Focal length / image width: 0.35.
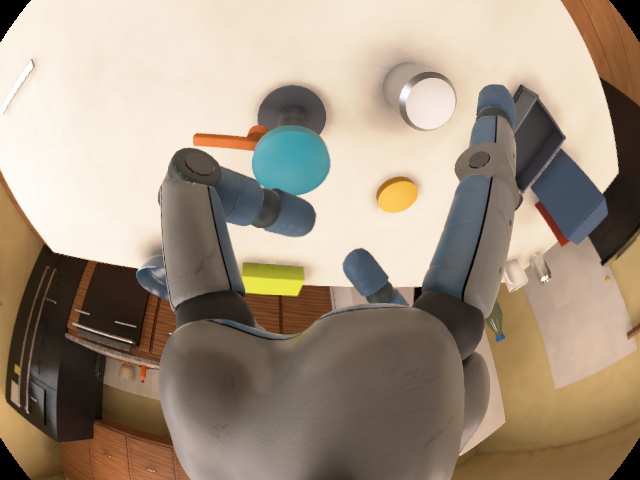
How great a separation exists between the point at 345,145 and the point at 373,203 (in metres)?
0.118

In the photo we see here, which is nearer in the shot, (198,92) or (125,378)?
(198,92)

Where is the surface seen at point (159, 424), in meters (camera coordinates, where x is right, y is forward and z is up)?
(-1.899, 1.549, -2.183)

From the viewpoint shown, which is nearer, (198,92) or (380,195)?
(198,92)

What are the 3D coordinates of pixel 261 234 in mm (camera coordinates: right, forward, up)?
(-102, 386, 10)

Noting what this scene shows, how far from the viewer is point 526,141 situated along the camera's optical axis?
23.9 centimetres

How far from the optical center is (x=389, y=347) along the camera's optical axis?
0.096 feet

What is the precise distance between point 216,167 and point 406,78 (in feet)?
0.618

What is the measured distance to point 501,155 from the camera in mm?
53

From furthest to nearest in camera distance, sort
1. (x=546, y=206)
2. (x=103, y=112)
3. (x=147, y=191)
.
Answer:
(x=546, y=206)
(x=147, y=191)
(x=103, y=112)

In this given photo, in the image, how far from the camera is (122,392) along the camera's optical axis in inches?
62.06

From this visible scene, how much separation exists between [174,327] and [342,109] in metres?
1.896

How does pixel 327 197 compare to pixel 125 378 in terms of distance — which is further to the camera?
pixel 125 378

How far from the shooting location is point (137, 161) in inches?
9.10

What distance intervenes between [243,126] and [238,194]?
0.634 ft

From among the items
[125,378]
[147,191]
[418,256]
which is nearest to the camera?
[147,191]

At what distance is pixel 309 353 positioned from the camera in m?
0.032

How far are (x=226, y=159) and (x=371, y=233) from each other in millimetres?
279

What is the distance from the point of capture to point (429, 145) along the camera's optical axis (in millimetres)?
268

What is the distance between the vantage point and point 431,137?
0.844 ft

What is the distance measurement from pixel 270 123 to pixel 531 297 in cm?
368.8

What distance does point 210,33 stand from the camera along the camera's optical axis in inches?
5.34

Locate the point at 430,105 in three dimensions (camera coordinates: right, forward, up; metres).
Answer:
(0.105, 0.172, 0.128)
